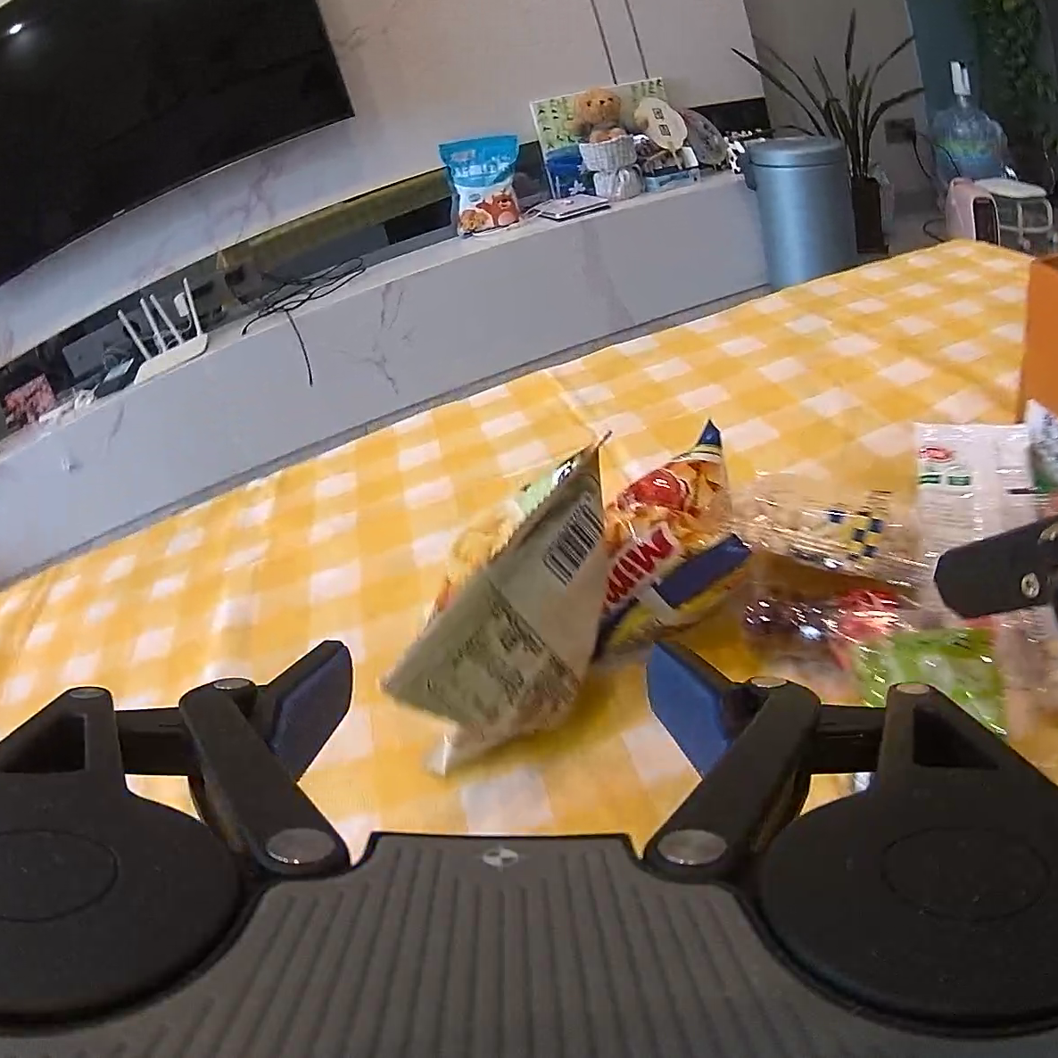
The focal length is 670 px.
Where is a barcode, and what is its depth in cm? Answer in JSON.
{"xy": [582, 532], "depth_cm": 20.2}
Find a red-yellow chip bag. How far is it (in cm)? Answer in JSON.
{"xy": [675, 548], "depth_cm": 22.3}
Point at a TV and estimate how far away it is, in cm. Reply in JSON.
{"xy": [175, 53], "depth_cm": 116.2}
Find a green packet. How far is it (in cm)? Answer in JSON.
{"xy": [953, 661], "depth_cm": 15.7}
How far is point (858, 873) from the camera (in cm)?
5.1
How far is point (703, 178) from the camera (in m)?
1.50
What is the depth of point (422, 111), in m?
1.46
